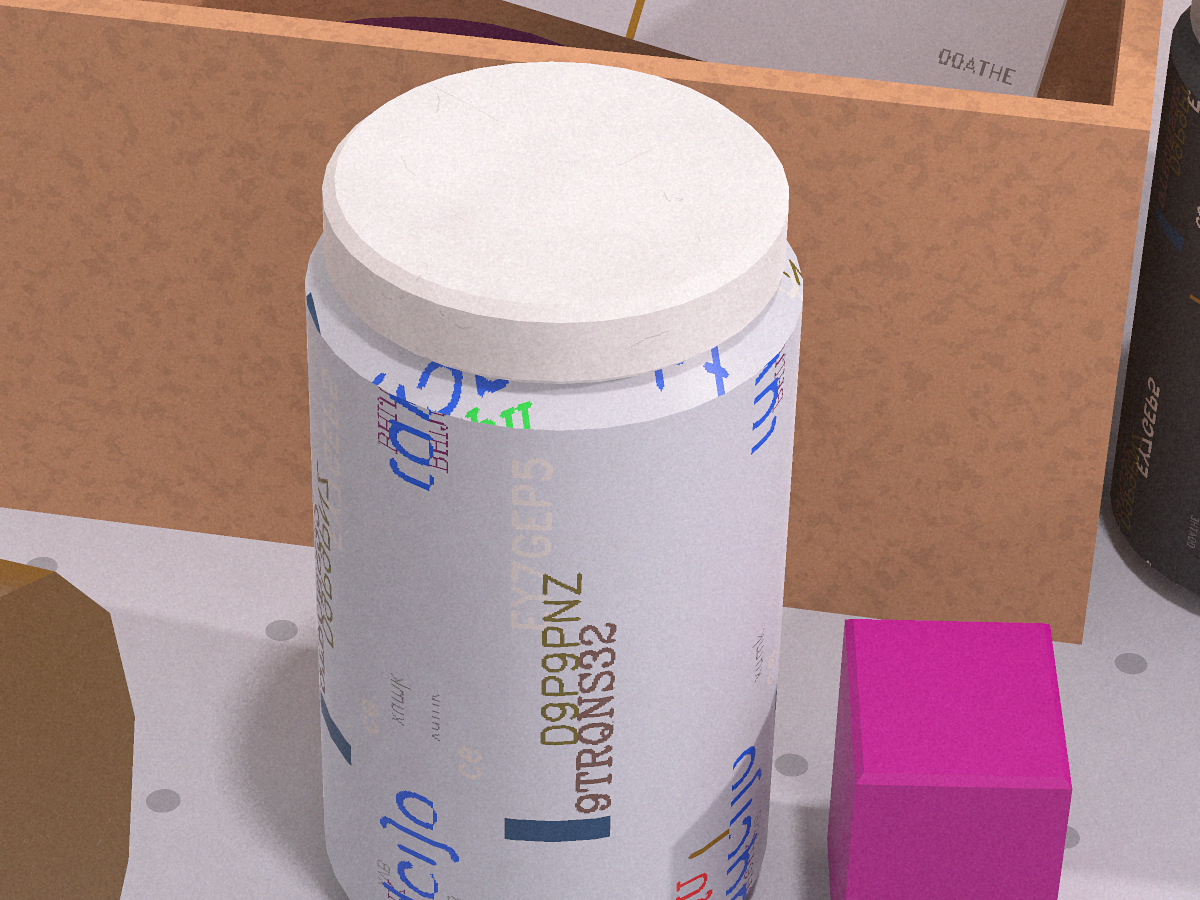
The spot at pixel (9, 738) and the jar seen at (550, 488) differ in depth, and the closer of them is the spot at pixel (9, 738).
The 3D distance between the block seen at (948, 763) and the jar seen at (550, 488) comes to 9.0 centimetres.
The range from the camera to the block seen at (948, 763) is 60.3 centimetres.
